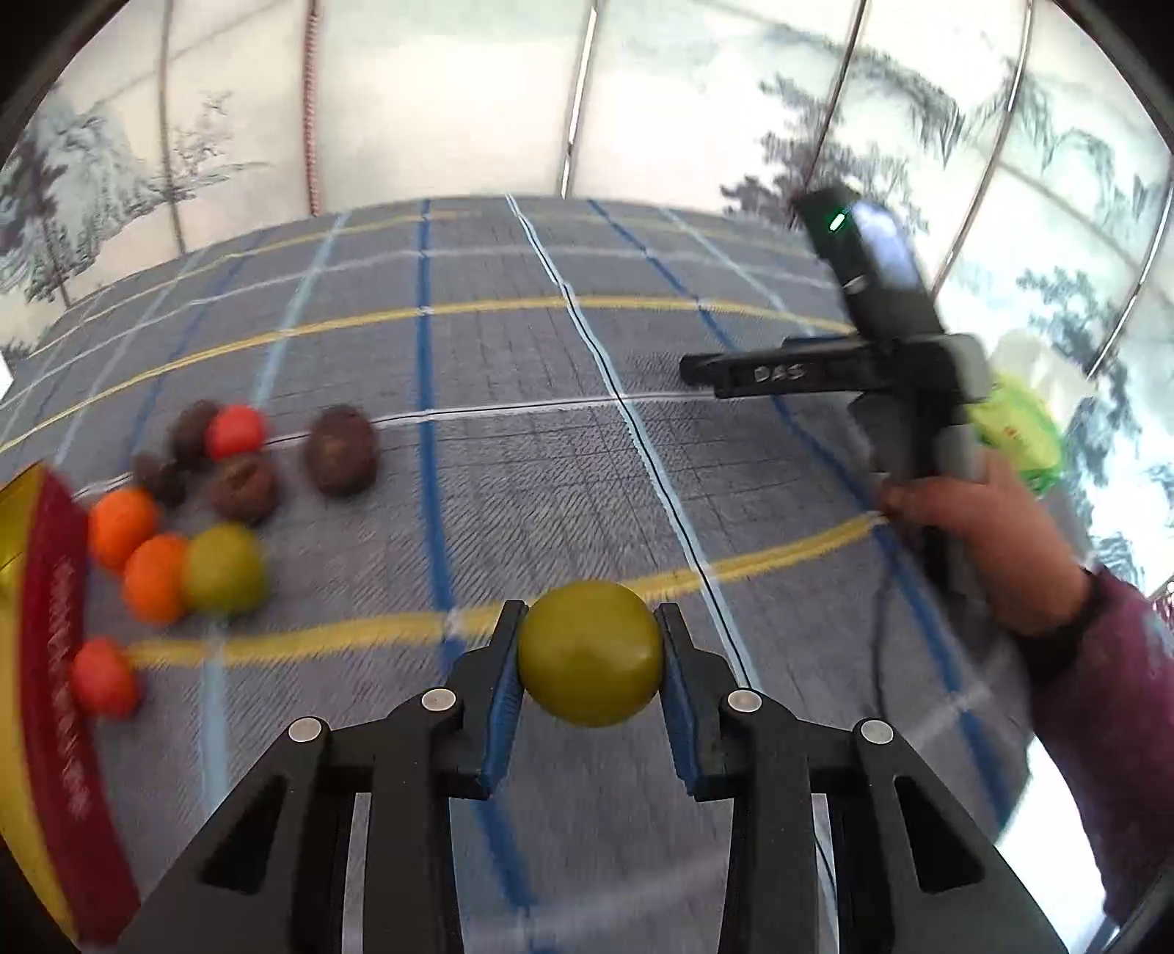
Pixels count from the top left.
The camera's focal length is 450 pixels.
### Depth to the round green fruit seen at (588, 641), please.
9.4 centimetres.

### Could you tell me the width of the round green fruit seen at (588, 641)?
3.3 centimetres.

